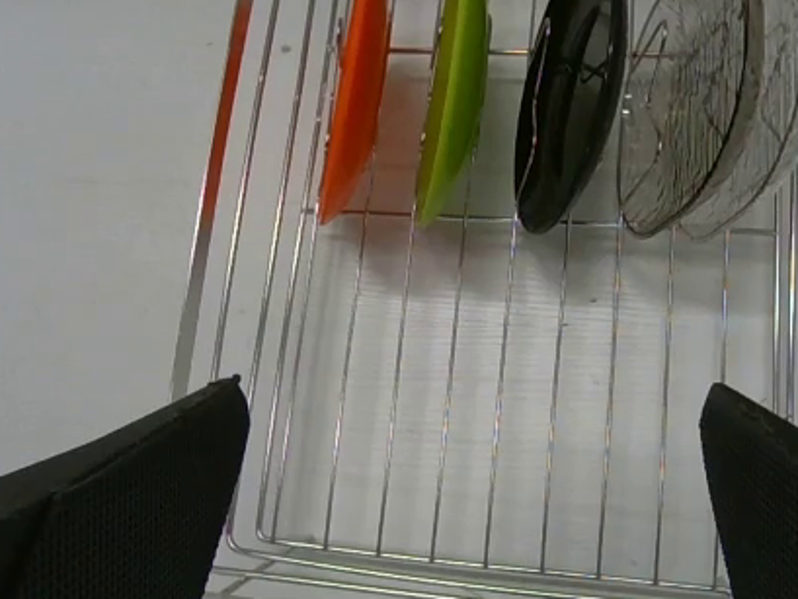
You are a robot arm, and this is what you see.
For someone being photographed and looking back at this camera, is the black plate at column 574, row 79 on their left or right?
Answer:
Left
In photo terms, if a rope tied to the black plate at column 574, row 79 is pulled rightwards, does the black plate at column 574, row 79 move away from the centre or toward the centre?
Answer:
Away from the centre
